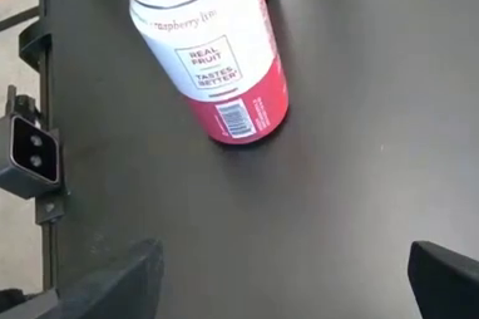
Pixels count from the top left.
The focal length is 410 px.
Prompt: What is the forward (approach-axis) distance from the jaw tips to the can located at (200,10)? (in millimeters)
Response: Around 101 mm.

Prompt: Relative to the TCP, is the can located at (200,10) off to the right? Return a boolean.
Response: False

